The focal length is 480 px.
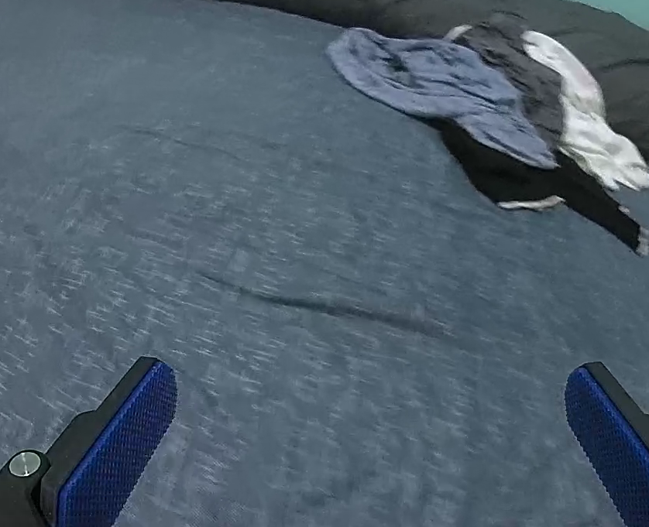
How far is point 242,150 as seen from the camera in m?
0.453

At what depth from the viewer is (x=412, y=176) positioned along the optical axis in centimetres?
51.6

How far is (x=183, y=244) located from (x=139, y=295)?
0.060m

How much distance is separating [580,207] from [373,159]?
11.69 inches

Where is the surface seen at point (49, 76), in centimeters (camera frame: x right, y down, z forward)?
(-32.5, -20.5, 45.8)

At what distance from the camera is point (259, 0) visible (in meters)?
0.728

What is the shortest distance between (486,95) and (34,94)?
1.877 ft

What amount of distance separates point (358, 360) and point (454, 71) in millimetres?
483

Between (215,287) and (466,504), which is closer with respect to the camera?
(466,504)

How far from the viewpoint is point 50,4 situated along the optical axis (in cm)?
59.1

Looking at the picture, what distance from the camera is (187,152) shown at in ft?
1.413

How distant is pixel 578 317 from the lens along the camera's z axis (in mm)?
420

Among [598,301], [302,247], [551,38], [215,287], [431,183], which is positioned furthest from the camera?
[551,38]

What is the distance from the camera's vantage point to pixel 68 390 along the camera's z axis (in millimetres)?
245

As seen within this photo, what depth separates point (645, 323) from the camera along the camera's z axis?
0.440 m

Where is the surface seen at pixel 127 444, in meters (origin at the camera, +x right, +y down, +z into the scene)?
(-0.042, 0.038, 0.089)

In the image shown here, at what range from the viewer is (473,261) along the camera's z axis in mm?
441

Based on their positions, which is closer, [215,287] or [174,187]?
[215,287]

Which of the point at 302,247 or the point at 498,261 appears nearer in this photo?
the point at 302,247

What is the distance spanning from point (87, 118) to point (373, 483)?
1.362 ft

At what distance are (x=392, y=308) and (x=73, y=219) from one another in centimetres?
25.6

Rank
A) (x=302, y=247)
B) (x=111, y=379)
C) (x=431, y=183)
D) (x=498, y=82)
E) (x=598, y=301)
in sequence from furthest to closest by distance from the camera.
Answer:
(x=498, y=82) > (x=431, y=183) > (x=598, y=301) > (x=302, y=247) > (x=111, y=379)

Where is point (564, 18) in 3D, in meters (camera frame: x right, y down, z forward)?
(0.468, -0.481, 0.769)
